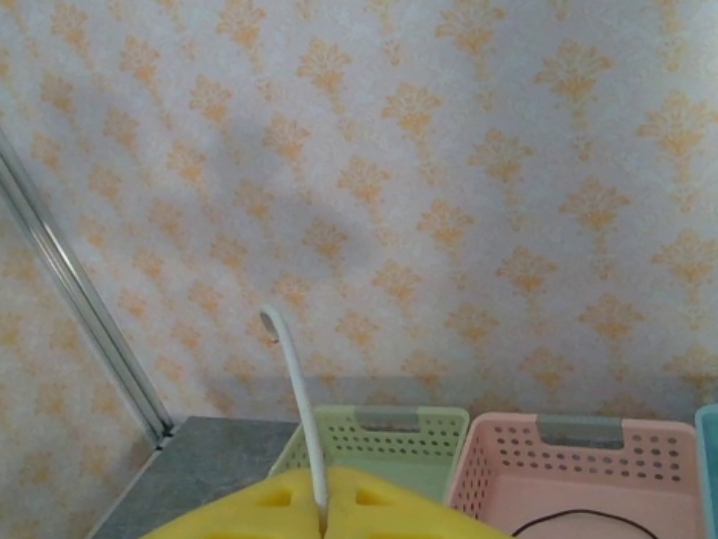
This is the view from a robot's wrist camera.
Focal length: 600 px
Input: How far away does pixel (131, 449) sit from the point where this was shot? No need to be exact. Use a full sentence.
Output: Seen from the camera, pixel (131, 449) lies at a depth of 0.95 meters.
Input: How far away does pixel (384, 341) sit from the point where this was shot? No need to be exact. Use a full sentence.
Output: Seen from the camera, pixel (384, 341) lies at a depth of 0.73 meters.
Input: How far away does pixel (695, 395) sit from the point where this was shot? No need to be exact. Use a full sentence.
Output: Seen from the camera, pixel (695, 395) lies at a depth of 0.61 meters.
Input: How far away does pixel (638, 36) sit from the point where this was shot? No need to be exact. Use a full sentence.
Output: Seen from the camera, pixel (638, 36) lies at a depth of 0.47 meters.
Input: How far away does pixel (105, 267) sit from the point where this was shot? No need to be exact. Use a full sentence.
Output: Seen from the camera, pixel (105, 267) lies at a depth of 0.86 meters.
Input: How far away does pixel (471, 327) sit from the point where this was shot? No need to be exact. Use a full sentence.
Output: Seen from the camera, pixel (471, 327) lies at a depth of 0.67 meters.
